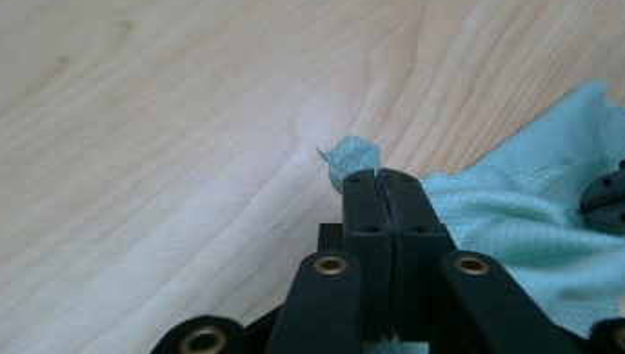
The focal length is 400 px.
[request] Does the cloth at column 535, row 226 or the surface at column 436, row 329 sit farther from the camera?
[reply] The cloth at column 535, row 226.
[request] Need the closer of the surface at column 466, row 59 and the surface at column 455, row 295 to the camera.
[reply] The surface at column 455, row 295.
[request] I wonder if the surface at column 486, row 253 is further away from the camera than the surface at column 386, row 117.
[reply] No.
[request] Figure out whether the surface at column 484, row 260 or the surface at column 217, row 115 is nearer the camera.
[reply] The surface at column 484, row 260.
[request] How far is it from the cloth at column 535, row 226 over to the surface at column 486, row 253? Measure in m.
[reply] 0.020 m.
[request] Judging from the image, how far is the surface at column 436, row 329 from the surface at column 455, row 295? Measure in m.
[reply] 0.014 m.
